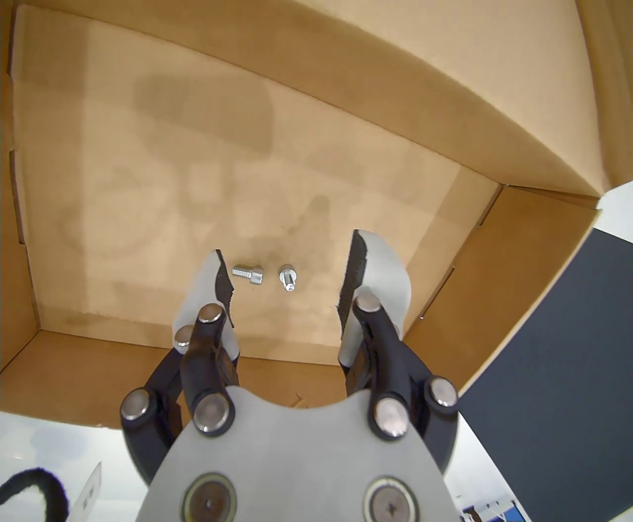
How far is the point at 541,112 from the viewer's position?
9.0 centimetres

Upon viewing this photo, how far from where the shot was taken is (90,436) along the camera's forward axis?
0.237 m

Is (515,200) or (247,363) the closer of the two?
(515,200)

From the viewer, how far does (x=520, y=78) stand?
0.283 ft

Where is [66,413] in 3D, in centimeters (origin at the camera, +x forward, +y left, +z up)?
(12.9, 13.7, -9.4)

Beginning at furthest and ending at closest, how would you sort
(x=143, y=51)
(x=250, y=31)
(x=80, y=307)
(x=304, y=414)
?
(x=80, y=307), (x=143, y=51), (x=250, y=31), (x=304, y=414)

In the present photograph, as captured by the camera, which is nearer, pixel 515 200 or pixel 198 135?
pixel 198 135

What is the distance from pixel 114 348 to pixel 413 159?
9.97 inches

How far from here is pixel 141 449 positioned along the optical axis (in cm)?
6.0

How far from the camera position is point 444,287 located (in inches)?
7.77

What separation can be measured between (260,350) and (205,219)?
4.85 inches

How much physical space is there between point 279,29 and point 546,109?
0.118m

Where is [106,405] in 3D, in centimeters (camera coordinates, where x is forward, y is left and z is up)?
(14.0, 12.0, -9.5)

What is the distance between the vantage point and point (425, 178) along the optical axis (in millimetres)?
158

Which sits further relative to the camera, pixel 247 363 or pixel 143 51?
pixel 247 363

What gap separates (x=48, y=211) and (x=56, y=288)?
56 millimetres

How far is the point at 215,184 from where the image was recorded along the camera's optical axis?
0.468ft

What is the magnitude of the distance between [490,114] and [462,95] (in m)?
0.017

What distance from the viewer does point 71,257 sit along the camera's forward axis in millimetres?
149

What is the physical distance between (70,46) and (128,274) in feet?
0.424

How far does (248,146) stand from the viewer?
0.135 m

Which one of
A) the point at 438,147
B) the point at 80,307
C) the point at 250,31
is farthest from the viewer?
the point at 80,307

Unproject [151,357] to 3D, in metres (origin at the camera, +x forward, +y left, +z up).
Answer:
(0.180, 0.115, -0.080)
